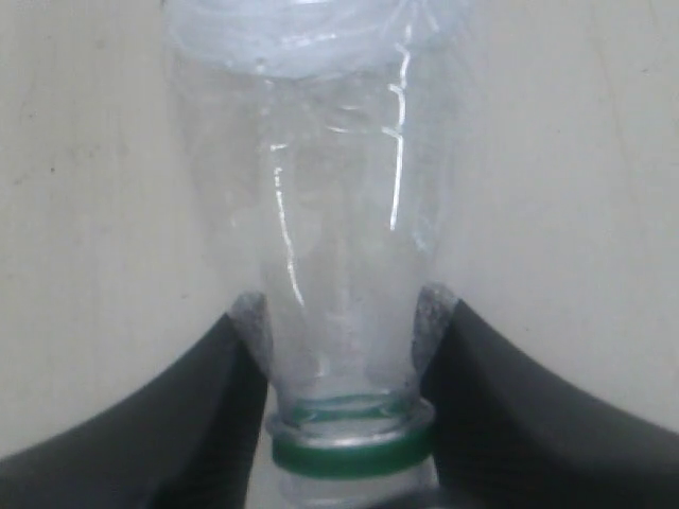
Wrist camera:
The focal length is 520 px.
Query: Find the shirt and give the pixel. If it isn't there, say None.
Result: None
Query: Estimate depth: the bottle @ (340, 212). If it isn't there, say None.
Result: Roughly 138 millimeters.
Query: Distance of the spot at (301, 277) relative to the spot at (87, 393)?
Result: Roughly 68 millimeters.
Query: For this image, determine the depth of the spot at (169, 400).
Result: Roughly 81 millimeters.
